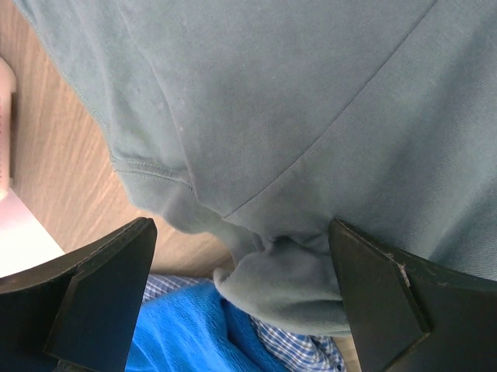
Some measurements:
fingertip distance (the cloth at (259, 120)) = 5.1 cm
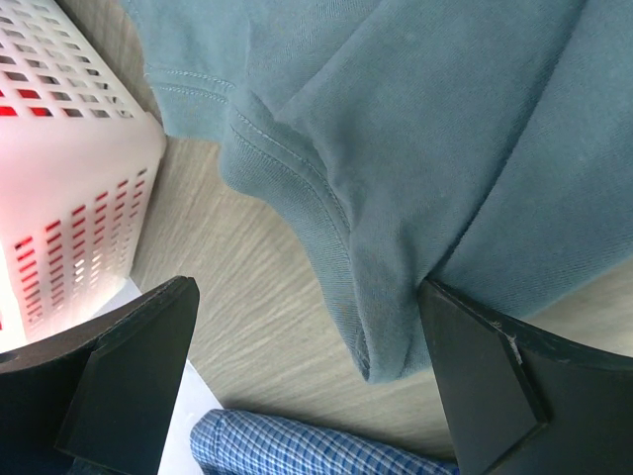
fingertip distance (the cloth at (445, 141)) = 7.1 cm
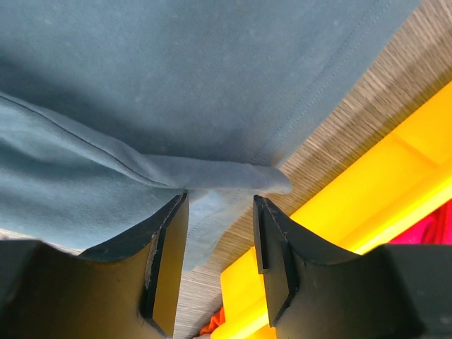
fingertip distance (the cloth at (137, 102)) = 6.9 cm
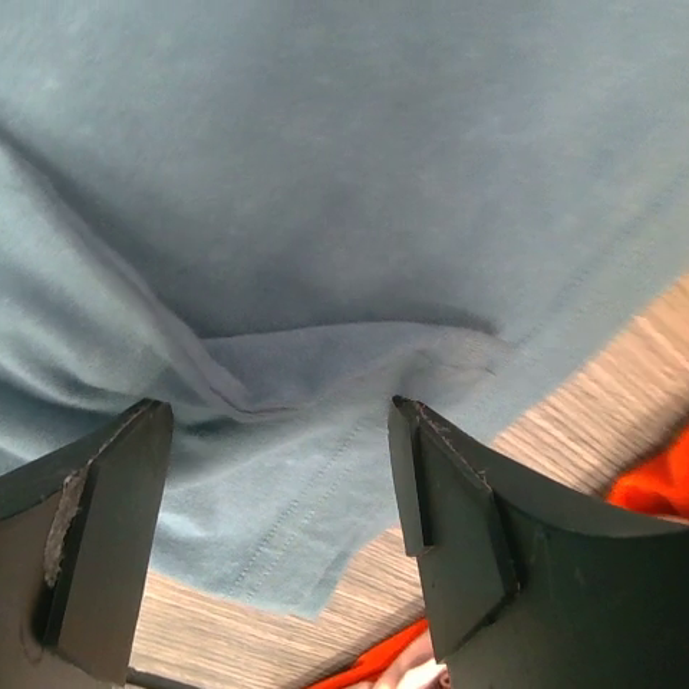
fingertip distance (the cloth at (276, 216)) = 5.3 cm
